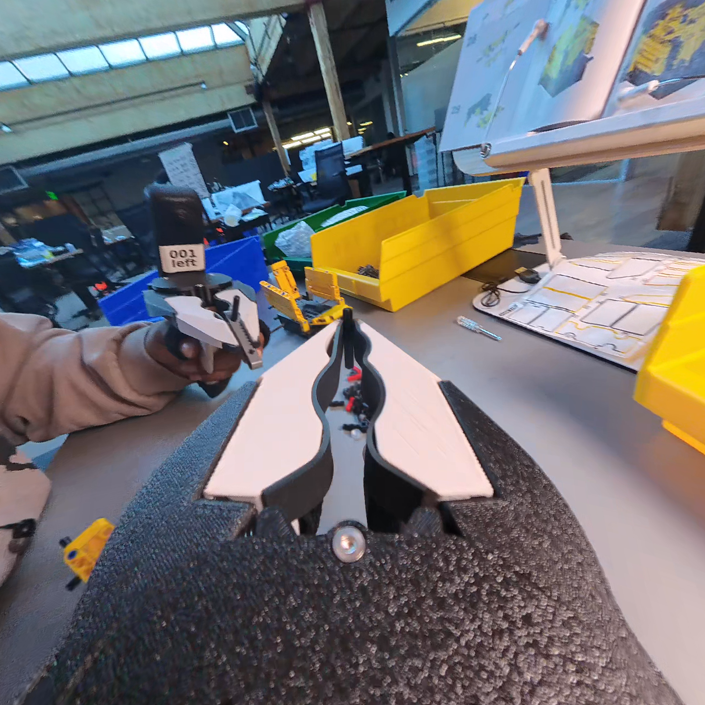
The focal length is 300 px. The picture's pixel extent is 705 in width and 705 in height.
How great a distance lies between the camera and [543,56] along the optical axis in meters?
0.24

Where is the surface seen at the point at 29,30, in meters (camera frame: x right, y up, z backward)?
(-3.528, 3.524, -3.239)

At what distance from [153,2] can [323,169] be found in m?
2.79

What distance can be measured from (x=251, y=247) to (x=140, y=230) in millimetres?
3589

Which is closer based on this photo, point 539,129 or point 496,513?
point 496,513

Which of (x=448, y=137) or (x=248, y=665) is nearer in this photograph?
(x=248, y=665)

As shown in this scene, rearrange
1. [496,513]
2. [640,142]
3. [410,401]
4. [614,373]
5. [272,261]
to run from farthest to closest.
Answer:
1. [272,261]
2. [614,373]
3. [640,142]
4. [410,401]
5. [496,513]

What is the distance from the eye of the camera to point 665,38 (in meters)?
0.18

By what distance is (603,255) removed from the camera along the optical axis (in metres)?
0.34

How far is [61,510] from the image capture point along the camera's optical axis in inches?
10.44

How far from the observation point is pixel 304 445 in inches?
2.91

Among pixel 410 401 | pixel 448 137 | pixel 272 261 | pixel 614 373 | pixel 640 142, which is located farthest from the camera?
pixel 272 261

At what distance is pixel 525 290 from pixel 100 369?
0.50 m

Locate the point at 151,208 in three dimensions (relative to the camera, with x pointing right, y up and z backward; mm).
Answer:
(-174, 125, -256)

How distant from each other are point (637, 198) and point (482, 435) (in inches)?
142.45

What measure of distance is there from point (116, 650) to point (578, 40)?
0.38 m

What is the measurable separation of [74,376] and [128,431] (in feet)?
0.28

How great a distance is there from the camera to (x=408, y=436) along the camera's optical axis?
0.08m

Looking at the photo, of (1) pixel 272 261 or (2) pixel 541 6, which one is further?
(1) pixel 272 261

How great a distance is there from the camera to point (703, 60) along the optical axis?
0.551 feet

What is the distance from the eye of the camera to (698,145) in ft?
0.59

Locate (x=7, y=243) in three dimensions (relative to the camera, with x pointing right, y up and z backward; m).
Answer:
(-5.558, 1.766, -4.773)

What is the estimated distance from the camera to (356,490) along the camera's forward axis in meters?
0.21
